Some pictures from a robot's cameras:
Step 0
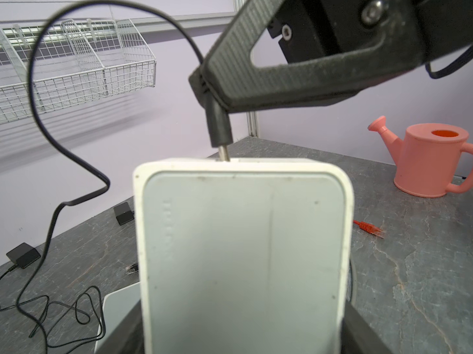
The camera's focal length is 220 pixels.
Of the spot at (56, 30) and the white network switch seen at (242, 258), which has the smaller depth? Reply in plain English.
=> That's the white network switch seen at (242, 258).
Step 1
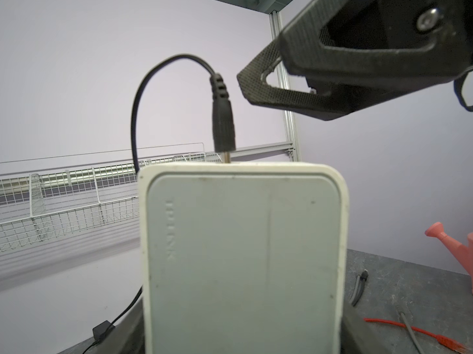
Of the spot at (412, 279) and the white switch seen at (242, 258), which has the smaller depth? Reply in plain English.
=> The closer one is the white switch seen at (242, 258).
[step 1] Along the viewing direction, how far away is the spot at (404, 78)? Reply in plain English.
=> 3.6 inches, roughly.
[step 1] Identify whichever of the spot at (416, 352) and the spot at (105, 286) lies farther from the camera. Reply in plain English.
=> The spot at (105, 286).
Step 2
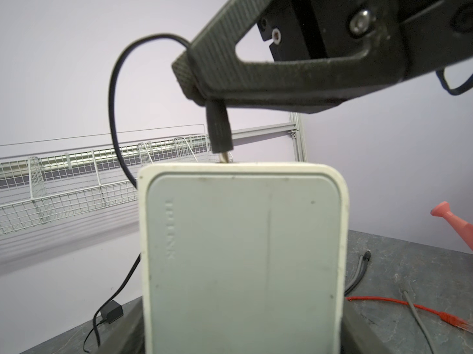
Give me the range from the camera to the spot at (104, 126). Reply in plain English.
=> Roughly 23.1 inches.
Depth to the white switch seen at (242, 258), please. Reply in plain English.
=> 2.8 inches from the camera.
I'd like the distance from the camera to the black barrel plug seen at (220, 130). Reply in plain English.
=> The camera is 3.2 inches from the black barrel plug seen at (220, 130).
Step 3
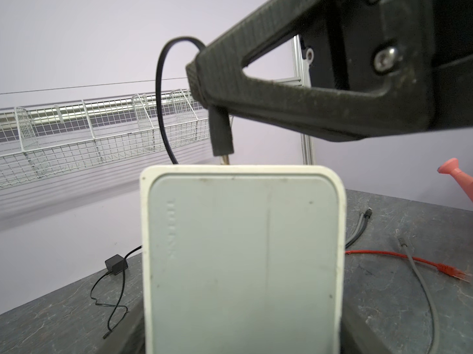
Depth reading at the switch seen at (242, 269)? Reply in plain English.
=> Roughly 2.8 inches.
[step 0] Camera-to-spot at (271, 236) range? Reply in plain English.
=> About 2.6 inches from the camera.
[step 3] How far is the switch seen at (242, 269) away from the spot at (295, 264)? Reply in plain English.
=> Best guess: 0.7 inches.
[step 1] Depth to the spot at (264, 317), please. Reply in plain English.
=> It's 2.8 inches away.
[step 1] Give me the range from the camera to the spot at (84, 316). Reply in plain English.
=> It's roughly 22.1 inches from the lens.
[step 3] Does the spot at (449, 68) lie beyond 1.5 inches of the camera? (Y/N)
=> Y
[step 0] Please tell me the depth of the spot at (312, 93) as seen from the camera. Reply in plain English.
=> Maybe 3.2 inches.
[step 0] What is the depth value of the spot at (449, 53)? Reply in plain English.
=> I'd estimate 3.1 inches.
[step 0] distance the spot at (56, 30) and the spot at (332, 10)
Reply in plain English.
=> My estimate is 23.1 inches.
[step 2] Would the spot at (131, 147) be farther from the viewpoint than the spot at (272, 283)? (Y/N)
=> Y
